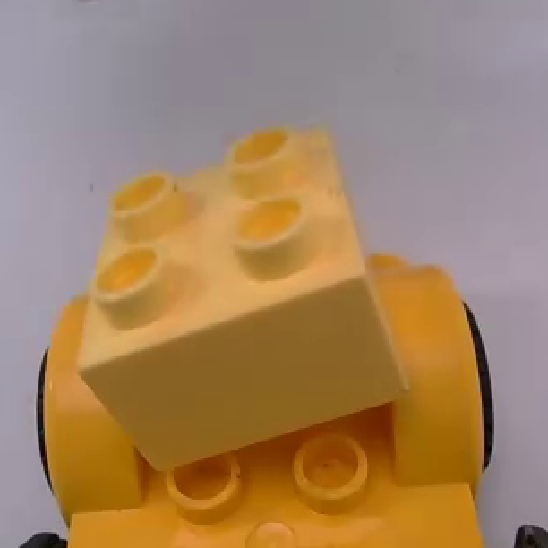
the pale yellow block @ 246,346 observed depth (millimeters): 75
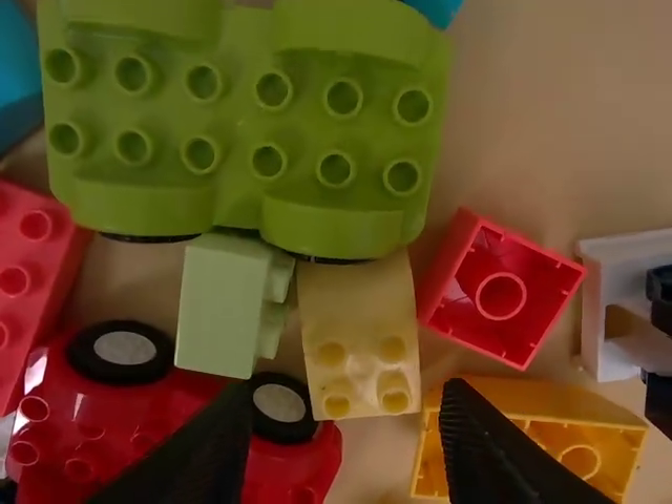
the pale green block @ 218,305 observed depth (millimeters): 106
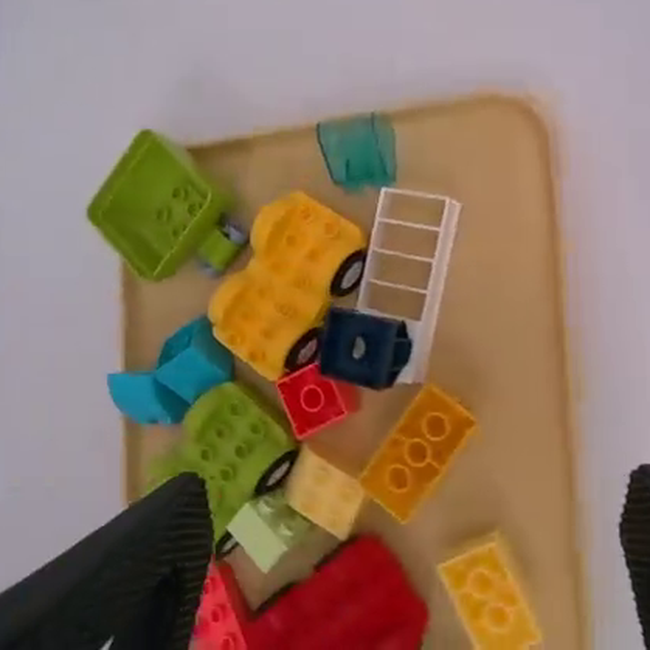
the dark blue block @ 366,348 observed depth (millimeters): 284
